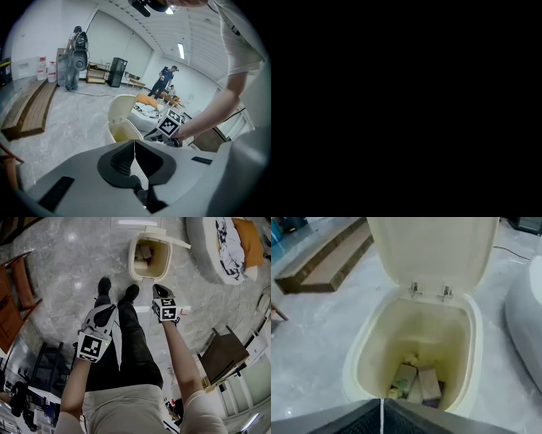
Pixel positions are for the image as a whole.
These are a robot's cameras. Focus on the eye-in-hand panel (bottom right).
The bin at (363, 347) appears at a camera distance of 10 in.
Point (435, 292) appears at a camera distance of 12 in.
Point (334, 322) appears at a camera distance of 33 in.
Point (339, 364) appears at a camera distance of 26 in.
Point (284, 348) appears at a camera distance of 30 in.
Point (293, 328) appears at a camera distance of 33 in.
